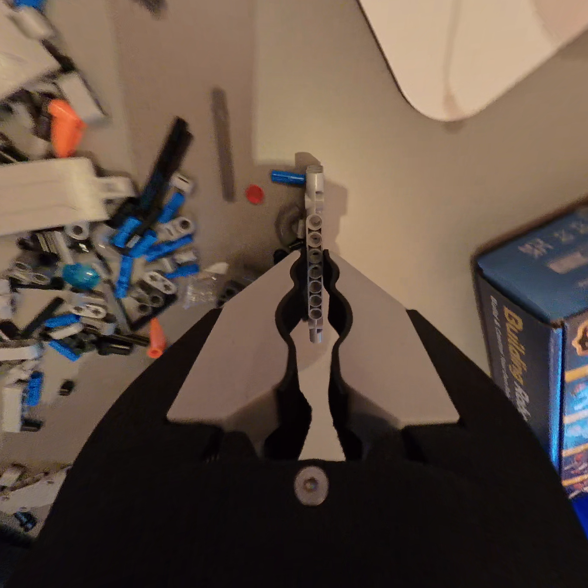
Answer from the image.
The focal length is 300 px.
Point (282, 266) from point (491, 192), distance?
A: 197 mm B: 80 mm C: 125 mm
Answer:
C
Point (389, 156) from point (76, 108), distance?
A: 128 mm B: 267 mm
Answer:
A
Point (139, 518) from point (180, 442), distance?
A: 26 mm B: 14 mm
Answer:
B
